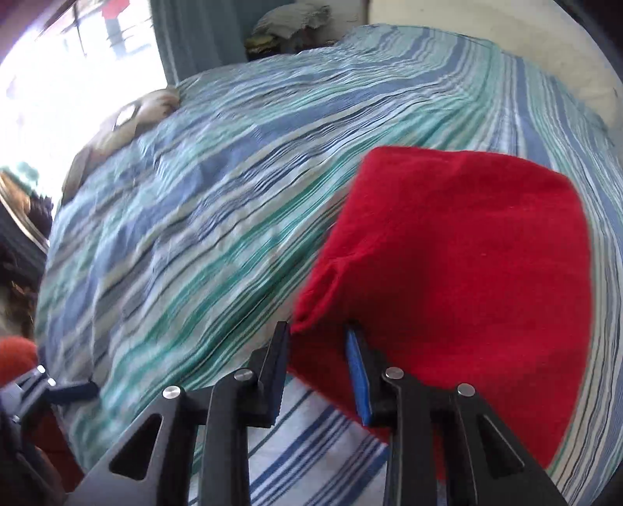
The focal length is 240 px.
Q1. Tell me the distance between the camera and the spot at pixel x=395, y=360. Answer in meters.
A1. Around 0.111 meters

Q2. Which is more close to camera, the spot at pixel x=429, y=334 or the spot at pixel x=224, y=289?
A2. The spot at pixel x=429, y=334

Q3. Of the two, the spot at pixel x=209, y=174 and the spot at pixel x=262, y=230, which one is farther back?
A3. The spot at pixel x=209, y=174

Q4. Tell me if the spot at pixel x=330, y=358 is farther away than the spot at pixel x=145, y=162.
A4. No

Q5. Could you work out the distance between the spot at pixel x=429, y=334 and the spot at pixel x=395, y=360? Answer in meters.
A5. Around 0.023 meters

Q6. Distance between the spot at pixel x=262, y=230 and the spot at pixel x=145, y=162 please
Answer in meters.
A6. Around 0.279 meters

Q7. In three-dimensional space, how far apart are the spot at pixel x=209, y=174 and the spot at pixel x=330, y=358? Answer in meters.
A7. Around 0.201 meters

